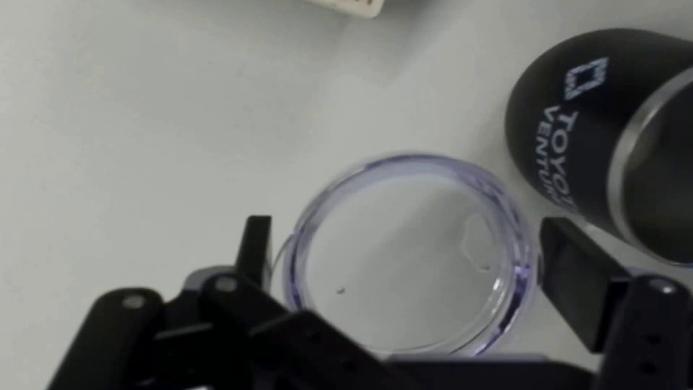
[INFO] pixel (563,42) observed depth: 0.27 m.
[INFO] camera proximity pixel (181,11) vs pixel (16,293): Pixel (181,11).
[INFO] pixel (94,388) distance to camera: 0.08 m.
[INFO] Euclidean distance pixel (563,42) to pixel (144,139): 0.22 m.
